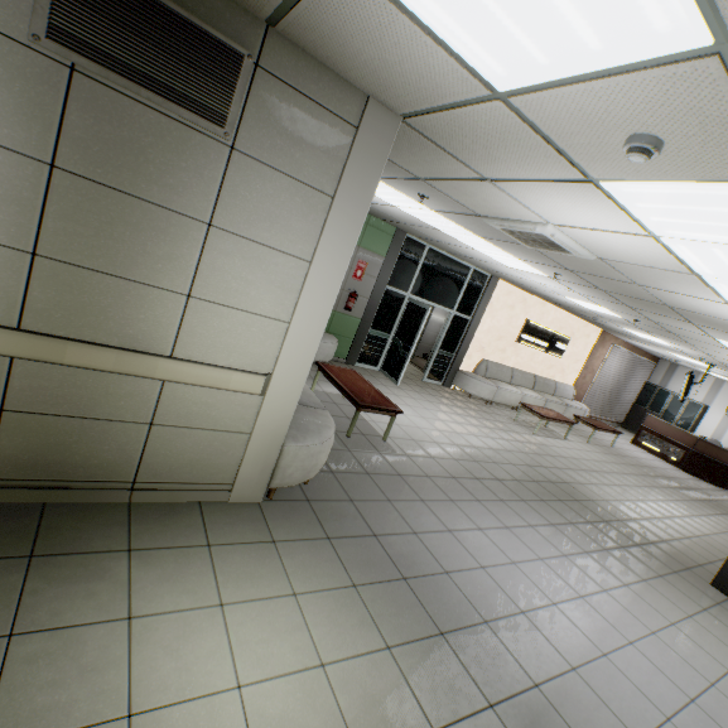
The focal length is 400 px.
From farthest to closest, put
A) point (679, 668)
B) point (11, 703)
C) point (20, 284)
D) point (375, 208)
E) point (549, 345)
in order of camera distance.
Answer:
point (549, 345), point (375, 208), point (679, 668), point (20, 284), point (11, 703)

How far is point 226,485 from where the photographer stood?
3.40 m

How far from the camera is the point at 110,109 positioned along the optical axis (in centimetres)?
217

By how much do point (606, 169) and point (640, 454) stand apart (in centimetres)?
1339

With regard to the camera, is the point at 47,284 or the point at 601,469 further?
the point at 601,469

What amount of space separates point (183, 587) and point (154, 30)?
10.4ft

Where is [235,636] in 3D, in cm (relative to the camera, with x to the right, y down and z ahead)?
(-74, 158, 237)

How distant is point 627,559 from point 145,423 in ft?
19.5

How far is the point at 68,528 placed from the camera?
2637 mm

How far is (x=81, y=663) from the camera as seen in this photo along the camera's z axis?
6.46 ft

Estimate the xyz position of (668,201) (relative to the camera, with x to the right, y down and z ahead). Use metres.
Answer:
(1.91, -1.03, 2.50)

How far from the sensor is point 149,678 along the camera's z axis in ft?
6.60

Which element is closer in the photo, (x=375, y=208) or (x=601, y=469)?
(x=375, y=208)

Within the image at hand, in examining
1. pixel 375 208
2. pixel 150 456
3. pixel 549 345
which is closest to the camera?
pixel 150 456

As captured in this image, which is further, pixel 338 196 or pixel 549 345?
pixel 549 345

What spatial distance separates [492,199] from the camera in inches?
156

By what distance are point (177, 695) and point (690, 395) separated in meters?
19.6

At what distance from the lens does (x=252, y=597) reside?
8.71 feet

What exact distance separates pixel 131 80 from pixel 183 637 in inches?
119

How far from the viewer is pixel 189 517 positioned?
311 cm

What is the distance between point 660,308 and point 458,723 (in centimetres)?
614

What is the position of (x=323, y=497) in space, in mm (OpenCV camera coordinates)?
(-396, 1321, 4021)

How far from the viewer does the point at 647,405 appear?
1646 centimetres
